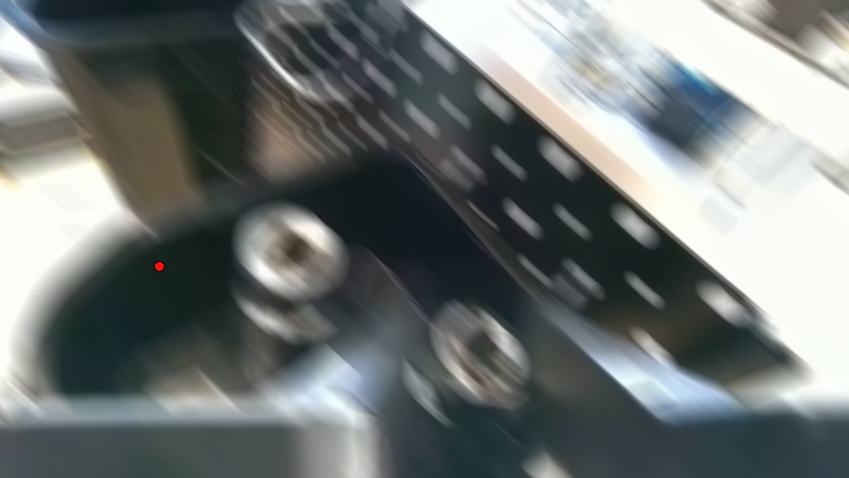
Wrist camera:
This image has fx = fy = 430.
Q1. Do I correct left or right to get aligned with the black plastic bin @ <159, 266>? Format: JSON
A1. {"result": "left"}

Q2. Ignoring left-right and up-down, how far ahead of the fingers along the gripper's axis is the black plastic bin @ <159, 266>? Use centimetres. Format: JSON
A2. {"result_cm": 0.6}

